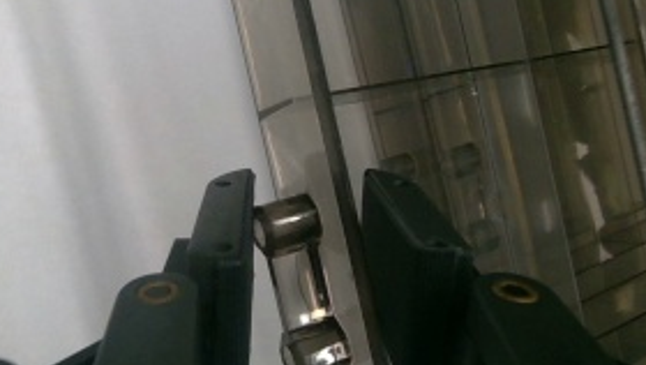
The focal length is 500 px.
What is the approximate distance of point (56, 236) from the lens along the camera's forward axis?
6.16 inches

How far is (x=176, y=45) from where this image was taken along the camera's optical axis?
0.584ft

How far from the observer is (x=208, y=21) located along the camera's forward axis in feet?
0.603

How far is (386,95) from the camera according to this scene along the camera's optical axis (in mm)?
201

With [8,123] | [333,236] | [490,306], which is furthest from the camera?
[8,123]

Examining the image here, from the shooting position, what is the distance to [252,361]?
185 millimetres

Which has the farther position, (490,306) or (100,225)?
(100,225)

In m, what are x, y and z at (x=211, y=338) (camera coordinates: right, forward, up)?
(-0.016, 0.072, -0.023)

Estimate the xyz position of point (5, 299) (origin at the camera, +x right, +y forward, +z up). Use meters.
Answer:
(-0.101, 0.149, -0.037)

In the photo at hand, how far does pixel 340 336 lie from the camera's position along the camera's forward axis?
0.271 ft

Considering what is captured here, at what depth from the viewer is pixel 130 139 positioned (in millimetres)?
169

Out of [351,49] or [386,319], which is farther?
[351,49]

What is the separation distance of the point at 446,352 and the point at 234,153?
12.5 cm

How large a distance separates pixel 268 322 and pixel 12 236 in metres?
0.094

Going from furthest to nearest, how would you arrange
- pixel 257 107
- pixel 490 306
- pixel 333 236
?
pixel 257 107
pixel 333 236
pixel 490 306

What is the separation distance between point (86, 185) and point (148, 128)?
0.029 meters

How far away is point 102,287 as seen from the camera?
0.534 feet

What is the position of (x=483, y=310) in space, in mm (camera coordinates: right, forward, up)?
(21, 69, -17)

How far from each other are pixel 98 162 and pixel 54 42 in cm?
4.3

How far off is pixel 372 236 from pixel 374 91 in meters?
0.123

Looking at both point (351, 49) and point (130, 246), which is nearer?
point (130, 246)

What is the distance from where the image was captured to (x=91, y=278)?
0.161 metres

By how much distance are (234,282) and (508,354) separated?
3.6 cm
